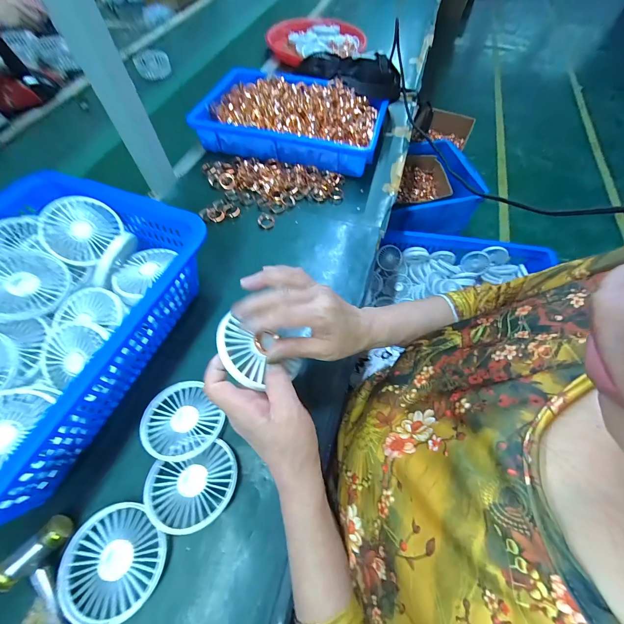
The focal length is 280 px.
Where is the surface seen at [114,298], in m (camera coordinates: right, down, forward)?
(-0.235, -0.017, 0.336)

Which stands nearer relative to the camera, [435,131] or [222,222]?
[222,222]

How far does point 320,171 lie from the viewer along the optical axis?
547 mm

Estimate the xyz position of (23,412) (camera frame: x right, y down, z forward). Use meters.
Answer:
(-0.283, 0.099, 0.277)

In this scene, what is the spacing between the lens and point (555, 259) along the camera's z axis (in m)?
0.898

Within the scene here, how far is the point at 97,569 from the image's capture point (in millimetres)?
264

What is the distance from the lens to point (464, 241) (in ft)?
3.022

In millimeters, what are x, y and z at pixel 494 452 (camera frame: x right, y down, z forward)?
(106, 82, 164)

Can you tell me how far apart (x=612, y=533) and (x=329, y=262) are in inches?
15.34

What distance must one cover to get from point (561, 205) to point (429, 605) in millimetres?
2282

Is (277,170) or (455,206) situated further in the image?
(455,206)

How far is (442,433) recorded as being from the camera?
20.1 centimetres

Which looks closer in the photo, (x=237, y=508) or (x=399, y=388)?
(x=399, y=388)

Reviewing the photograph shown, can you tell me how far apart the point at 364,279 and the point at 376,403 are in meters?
0.219

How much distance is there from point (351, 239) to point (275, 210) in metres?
0.143

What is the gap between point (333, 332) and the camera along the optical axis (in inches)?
10.59

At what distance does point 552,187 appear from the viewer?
170.1 centimetres

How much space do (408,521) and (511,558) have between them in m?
0.062

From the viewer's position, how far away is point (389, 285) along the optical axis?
0.973m

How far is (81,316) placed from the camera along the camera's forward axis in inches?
12.66

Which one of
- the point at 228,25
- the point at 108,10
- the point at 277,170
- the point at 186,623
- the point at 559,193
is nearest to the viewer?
the point at 186,623

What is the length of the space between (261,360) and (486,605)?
0.206 meters

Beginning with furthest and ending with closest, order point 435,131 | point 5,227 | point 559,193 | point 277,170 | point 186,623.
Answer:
1. point 559,193
2. point 435,131
3. point 277,170
4. point 5,227
5. point 186,623
